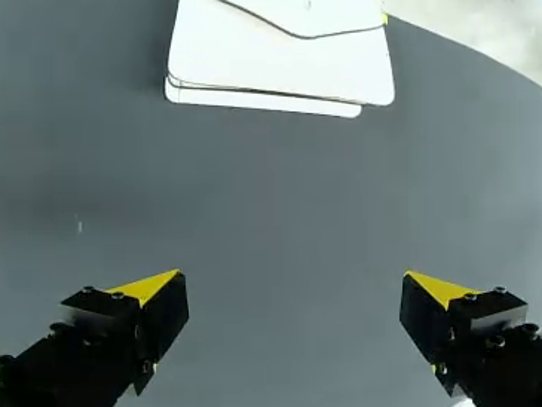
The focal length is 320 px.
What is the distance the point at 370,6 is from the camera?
0.247 m

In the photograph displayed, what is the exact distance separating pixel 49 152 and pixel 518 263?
2.533 ft

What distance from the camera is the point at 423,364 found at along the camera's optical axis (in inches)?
16.16

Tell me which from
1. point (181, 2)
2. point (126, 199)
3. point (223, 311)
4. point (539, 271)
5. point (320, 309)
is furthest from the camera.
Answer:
point (539, 271)

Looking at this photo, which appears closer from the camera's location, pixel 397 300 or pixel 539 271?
pixel 397 300

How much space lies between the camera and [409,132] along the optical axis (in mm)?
351

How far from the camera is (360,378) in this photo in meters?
0.366

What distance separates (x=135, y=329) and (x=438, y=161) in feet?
1.328

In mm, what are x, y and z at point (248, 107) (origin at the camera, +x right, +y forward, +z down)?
(-21, 284, -89)

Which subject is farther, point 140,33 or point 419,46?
point 419,46

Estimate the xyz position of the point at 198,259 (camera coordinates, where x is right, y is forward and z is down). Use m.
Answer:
(-0.067, 0.283, 0.052)

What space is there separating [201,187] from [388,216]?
0.214 metres

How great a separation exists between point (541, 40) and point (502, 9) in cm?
94.1

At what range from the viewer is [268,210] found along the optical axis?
30.0 centimetres

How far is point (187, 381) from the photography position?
289 millimetres

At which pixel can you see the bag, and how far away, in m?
(281, 39), 0.221 m

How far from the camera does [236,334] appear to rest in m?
0.302

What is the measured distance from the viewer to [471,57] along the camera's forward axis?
391mm
